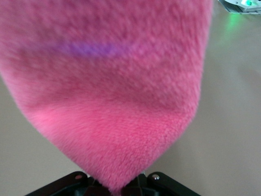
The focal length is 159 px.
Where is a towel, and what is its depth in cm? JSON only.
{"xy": [114, 90], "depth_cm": 11.7}
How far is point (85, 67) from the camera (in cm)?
10.9
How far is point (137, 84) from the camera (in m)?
0.113
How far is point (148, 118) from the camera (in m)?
0.123
